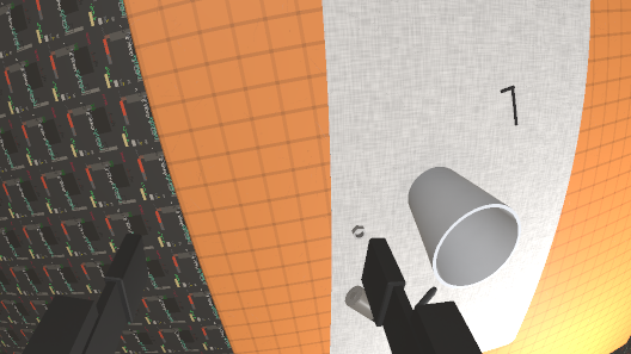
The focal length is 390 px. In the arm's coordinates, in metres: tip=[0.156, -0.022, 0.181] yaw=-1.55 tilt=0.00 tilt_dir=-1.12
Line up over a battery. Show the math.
Battery: at (358, 302)
Spot straight below the gripper: (256, 111)
Offset right in the picture ≈ 0.113 m
Offset up in the picture ≈ -0.201 m
Picture right, in the arm's axes = (cos(yaw), sin(yaw)) = (cos(-1.55), sin(-1.55)) = (0.021, -1.000)
Picture up, in the arm's axes = (-sin(yaw), cos(yaw)) = (1.000, 0.021)
Move = offset right × picture right + offset up × picture up = 0.113 × (0.021, -1.000) + (-0.201) × (1.000, 0.021) = (-0.199, -0.117) m
Target = tip + move = (0.156, -0.022) + (-0.199, -0.117) = (-0.043, -0.139) m
Length of the move = √((-0.199)² + (-0.117)²) = 0.231 m
Lined up to begin with (within 0.02 m)? 0.231 ≥ 0.02, so no
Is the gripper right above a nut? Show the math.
Nut: at (358, 235)
Spot straight below the gripper: (256, 111)
Offset right in the picture ≈ 0.106 m
Offset up in the picture ≈ -0.128 m
Picture right, in the arm's axes = (cos(yaw), sin(yaw)) = (cos(-1.55), sin(-1.55)) = (0.021, -1.000)
Picture up, in the arm's axes = (-sin(yaw), cos(yaw)) = (1.000, 0.021)
Move = offset right × picture right + offset up × picture up = 0.106 × (0.021, -1.000) + (-0.128) × (1.000, 0.021) = (-0.126, -0.109) m
Target = tip + move = (0.156, -0.022) + (-0.126, -0.109) = (0.030, -0.131) m
Length of the move = √((-0.126)² + (-0.109)²) = 0.167 m
Lined up (within 0.02 m)? 0.167 ≥ 0.02, so no
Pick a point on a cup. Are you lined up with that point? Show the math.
Cup: at (471, 238)
Spot straight below the gripper: (256, 111)
Offset right in the picture ≈ 0.206 m
Offset up in the picture ≈ -0.104 m
Picture right, in the arm's axes = (cos(yaw), sin(yaw)) = (cos(-1.55), sin(-1.55)) = (0.021, -1.000)
Picture up, in the arm's axes = (-sin(yaw), cos(yaw)) = (1.000, 0.021)
Move = offset right × picture right + offset up × picture up = 0.206 × (0.021, -1.000) + (-0.104) × (1.000, 0.021) = (-0.100, -0.208) m
Target = tip + move = (0.156, -0.022) + (-0.100, -0.208) = (0.056, -0.230) m
Length of the move = √((-0.100)² + (-0.208)²) = 0.231 m
Lined up (within 0.02 m)? 0.231 ≥ 0.02, so no
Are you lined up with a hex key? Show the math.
Hex key: at (514, 102)
Spot straight below the gripper: (256, 111)
Offset right in the picture ≈ 0.255 m
Offset up in the picture ≈ 0.019 m
Picture right, in the arm's axes = (cos(yaw), sin(yaw)) = (cos(-1.55), sin(-1.55)) = (0.021, -1.000)
Picture up, in the arm's axes = (-sin(yaw), cos(yaw)) = (1.000, 0.021)
Move = offset right × picture right + offset up × picture up = 0.255 × (0.021, -1.000) + 0.019 × (1.000, 0.021) = (0.024, -0.255) m
Target = tip + move = (0.156, -0.022) + (0.024, -0.255) = (0.180, -0.277) m
Length of the move = √(0.024² + (-0.255)²) = 0.256 m
Lined up (within 0.02 m)? 0.256 ≥ 0.02, so no
